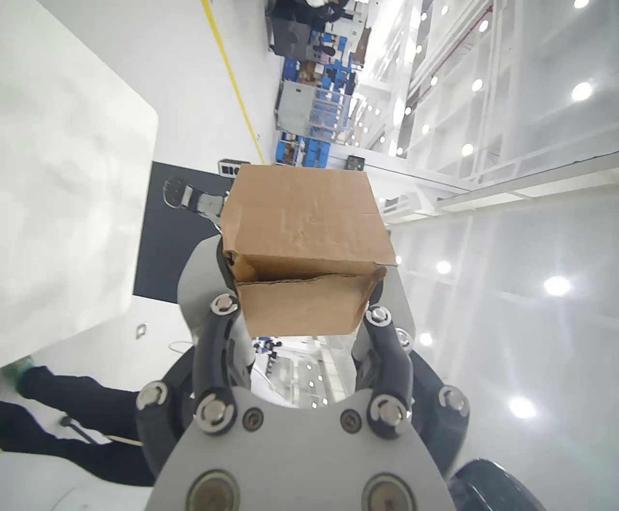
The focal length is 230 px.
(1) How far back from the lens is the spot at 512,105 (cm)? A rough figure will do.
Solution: Around 550 centimeters.
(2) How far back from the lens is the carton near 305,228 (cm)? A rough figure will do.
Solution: Around 11 centimeters.
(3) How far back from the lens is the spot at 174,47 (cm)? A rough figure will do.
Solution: Around 156 centimeters.
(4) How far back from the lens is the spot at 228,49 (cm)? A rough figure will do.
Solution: Around 241 centimeters.
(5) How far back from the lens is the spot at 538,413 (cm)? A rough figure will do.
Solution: Around 474 centimeters.
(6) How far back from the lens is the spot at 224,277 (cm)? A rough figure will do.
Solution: Around 9 centimeters.
